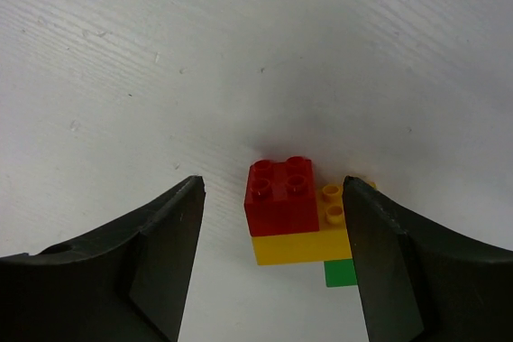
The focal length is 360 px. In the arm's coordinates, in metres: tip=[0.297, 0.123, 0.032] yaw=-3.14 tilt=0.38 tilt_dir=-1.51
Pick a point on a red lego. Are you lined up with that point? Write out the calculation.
Red lego: at (279, 196)
Where the gripper would land: (273, 164)
Offset right in the image ~ 0.003 m
Offset up in the image ~ -0.007 m
Image right, in the arm's axes = (cos(yaw), sin(yaw)) = (cos(-3.14), sin(-3.14)) = (-1.000, -0.002)
Image up, in the arm's axes = (-sin(yaw), cos(yaw)) = (0.002, -1.000)
Move = offset right * image right + offset up * image up = 0.003 * (-1.000, -0.002) + (-0.007) * (0.002, -1.000) = (-0.003, 0.007) m
Goal = tip + move = (0.297, 0.123) + (-0.003, 0.007) = (0.294, 0.130) m
Distance to move = sqrt((-0.003)**2 + 0.007**2) = 0.008 m
Lined up (within 0.02 m)? 0.008 < 0.02, so yes
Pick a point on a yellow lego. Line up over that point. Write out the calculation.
Yellow lego: at (327, 244)
Where the gripper would land: (273, 164)
Offset right in the image ~ 0.024 m
Offset up in the image ~ -0.031 m
Image right, in the arm's axes = (cos(yaw), sin(yaw)) = (cos(-3.14), sin(-3.14)) = (-1.000, -0.002)
Image up, in the arm's axes = (-sin(yaw), cos(yaw)) = (0.002, -1.000)
Move = offset right * image right + offset up * image up = 0.024 * (-1.000, -0.002) + (-0.031) * (0.002, -1.000) = (-0.024, 0.031) m
Goal = tip + move = (0.297, 0.123) + (-0.024, 0.031) = (0.273, 0.154) m
Distance to move = sqrt((-0.024)**2 + 0.031**2) = 0.039 m
Lined up already (within 0.02 m)? 0.039 >= 0.02, so no
